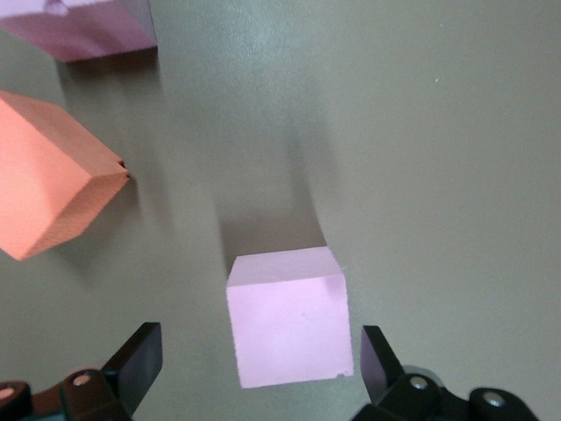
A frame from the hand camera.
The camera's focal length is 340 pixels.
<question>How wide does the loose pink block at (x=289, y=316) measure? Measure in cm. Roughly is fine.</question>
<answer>Somewhere near 6 cm.</answer>
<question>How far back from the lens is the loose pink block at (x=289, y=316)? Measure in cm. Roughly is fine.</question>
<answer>The camera is 18 cm from the loose pink block at (x=289, y=316).</answer>
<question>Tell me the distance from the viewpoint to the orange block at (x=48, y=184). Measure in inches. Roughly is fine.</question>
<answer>That's 6 in.</answer>
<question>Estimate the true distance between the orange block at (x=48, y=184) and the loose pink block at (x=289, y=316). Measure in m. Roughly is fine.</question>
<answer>That's roughly 0.14 m.</answer>
